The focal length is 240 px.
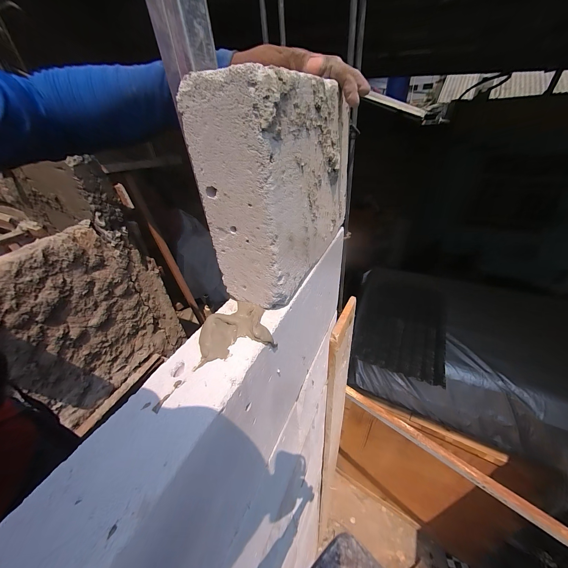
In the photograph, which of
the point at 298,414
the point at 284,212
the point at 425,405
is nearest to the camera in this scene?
the point at 284,212

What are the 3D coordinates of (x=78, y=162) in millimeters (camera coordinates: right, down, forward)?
(-679, -402, 790)

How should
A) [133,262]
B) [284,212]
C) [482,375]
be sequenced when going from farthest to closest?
[482,375], [133,262], [284,212]

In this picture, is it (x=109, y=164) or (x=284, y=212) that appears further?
(x=109, y=164)

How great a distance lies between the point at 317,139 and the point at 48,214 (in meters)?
1.294

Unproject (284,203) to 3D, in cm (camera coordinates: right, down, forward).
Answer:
(0.0, -7.1, 21.0)

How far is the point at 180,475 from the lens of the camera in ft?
0.506

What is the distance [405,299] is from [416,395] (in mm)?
843

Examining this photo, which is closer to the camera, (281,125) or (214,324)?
(281,125)

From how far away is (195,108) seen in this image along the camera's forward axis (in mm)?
172

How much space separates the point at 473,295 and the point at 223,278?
258.1 centimetres

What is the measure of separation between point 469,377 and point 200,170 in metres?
2.091

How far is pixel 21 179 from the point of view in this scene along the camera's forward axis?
916mm

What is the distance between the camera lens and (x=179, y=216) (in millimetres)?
2082

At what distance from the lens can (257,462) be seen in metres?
0.278

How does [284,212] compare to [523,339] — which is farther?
[523,339]

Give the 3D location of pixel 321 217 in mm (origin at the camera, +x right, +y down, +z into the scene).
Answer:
(49, -87, 313)

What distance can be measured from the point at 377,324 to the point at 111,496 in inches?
83.84

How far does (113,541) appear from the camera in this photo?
12.4cm

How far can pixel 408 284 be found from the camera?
2.379m

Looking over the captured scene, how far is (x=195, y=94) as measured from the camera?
0.167 m

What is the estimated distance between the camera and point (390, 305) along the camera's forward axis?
2214 millimetres

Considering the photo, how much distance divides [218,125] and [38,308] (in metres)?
0.985
